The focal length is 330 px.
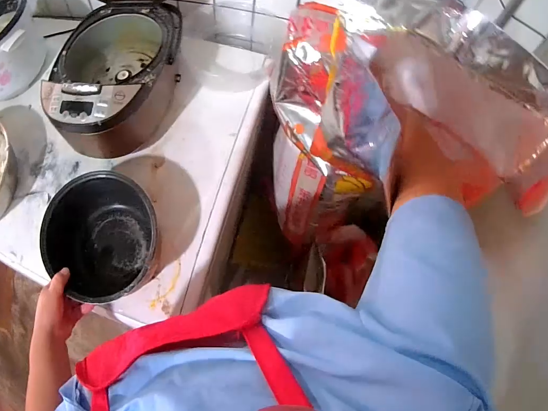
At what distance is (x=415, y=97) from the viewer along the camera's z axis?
529 mm

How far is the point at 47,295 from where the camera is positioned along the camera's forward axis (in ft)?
1.228

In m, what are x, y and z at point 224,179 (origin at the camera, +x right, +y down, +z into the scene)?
(-0.094, -0.049, 0.610)

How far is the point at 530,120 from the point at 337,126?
0.859ft

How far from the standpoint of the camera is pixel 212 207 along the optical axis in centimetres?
59.0

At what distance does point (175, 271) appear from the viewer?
1.779 ft

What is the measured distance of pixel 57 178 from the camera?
551mm

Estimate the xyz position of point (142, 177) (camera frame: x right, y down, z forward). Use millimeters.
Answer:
(-252, -51, 586)

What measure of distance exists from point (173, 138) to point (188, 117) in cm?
5.9

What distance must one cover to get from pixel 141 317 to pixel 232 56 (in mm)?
577

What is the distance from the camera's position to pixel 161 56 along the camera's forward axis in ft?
1.644

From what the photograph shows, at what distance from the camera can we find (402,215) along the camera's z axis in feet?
0.958

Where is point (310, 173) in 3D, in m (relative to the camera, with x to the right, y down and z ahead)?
(0.080, -0.069, 0.711)

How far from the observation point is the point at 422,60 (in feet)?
1.635

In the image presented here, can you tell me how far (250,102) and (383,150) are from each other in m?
0.436

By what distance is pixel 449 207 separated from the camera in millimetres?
263
